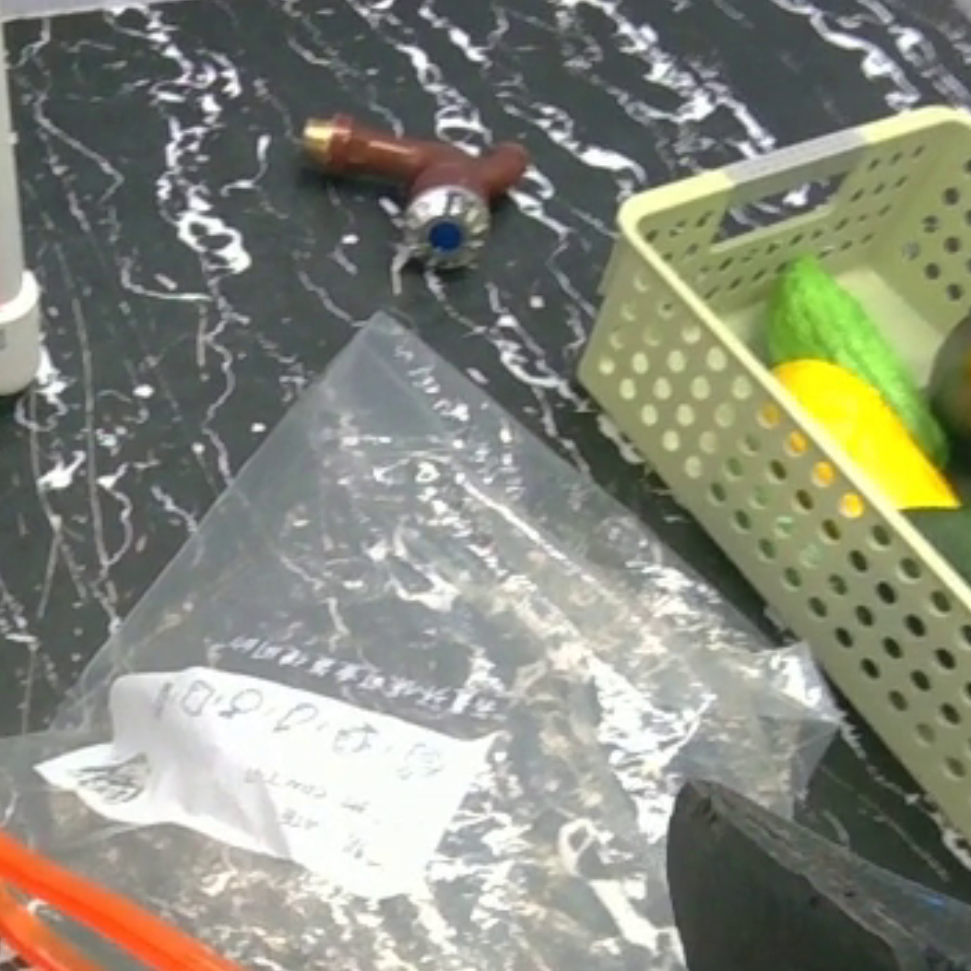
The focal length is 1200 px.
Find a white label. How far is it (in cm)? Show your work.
Position in the image: (255, 762)
Opposite edges: (241, 848), (283, 687)
Size in pixels = sqrt((283 - 241)**2 + (848 - 687)**2) = 166 px
Actual size ~ 4.6 cm
Distance = focal length * actual size / size in pixels = 1200 * 4.6 / 166 = 33.3 cm
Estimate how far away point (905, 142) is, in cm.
51.7
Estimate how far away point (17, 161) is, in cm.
54.5
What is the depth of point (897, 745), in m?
0.440
